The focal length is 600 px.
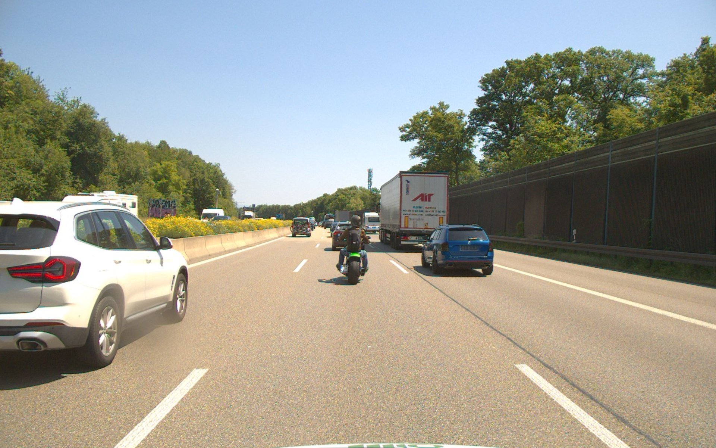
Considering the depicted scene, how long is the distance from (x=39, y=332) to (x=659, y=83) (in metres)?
76.3

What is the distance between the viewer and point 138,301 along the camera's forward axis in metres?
7.16

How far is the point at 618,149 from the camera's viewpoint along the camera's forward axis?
85.9 ft

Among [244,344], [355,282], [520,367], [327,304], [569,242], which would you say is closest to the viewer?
[520,367]

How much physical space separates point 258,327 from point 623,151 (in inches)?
851

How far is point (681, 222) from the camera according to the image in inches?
826

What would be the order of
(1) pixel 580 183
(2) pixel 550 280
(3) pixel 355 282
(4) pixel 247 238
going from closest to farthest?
(3) pixel 355 282 → (2) pixel 550 280 → (1) pixel 580 183 → (4) pixel 247 238

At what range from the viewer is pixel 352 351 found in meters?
7.17

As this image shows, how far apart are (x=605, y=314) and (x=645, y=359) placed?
346cm

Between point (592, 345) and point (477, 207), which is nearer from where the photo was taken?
point (592, 345)

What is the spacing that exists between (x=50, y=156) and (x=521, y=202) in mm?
54554

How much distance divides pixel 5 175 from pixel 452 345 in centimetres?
6494

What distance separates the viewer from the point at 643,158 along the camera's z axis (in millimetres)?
23885

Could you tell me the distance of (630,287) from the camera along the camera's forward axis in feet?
48.9

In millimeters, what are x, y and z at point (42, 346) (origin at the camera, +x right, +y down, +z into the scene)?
(-2673, 998, 5011)

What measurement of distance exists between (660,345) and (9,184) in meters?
61.4

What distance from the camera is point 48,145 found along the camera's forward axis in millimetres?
77574

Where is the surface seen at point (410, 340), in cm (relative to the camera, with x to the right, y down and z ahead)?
(61, 151, 795)

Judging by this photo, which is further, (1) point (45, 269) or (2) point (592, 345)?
(2) point (592, 345)

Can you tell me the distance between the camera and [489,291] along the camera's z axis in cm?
1364

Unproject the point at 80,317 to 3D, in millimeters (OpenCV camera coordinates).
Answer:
(-2666, 869, 5660)

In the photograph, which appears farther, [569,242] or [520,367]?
[569,242]

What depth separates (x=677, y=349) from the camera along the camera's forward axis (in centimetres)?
752
